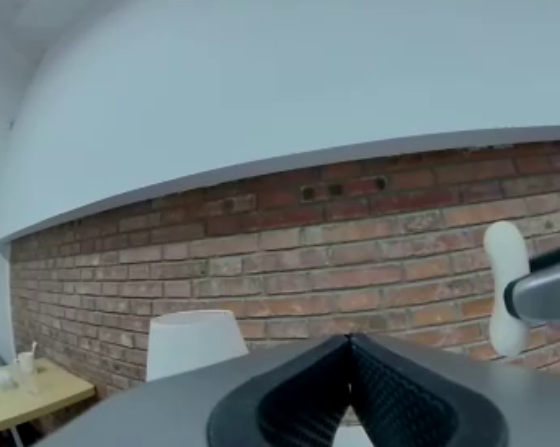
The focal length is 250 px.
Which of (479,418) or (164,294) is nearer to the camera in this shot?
(479,418)

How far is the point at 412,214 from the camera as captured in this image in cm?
55.2

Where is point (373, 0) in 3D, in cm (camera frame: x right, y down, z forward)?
(23.0, -66.8, 54.3)

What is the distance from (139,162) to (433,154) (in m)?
0.842

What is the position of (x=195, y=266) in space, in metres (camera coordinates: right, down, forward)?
(-0.261, 0.130, 0.764)

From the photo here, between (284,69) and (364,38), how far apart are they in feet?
0.746

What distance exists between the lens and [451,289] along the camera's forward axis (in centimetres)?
48.5

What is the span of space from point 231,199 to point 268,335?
399 millimetres

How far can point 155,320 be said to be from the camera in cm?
39.9

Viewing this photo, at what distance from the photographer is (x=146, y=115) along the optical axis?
75.7cm

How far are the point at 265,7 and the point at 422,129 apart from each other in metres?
0.673

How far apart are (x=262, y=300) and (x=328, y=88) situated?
0.568m

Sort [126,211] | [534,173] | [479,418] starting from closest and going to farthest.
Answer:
[479,418] < [534,173] < [126,211]

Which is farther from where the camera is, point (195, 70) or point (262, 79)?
point (195, 70)

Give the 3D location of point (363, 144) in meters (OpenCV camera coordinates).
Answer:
(0.175, -0.175, 0.498)

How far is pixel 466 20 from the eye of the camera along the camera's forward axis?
43.4 cm

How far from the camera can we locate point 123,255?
89.8 centimetres

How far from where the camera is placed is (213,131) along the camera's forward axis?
0.634 m

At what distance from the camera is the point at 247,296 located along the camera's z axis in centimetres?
68.4

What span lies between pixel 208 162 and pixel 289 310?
0.429 m

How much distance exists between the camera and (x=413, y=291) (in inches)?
20.49

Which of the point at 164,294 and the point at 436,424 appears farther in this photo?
the point at 164,294

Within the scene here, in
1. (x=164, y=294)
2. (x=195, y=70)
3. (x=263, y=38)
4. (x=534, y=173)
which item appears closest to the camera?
(x=534, y=173)
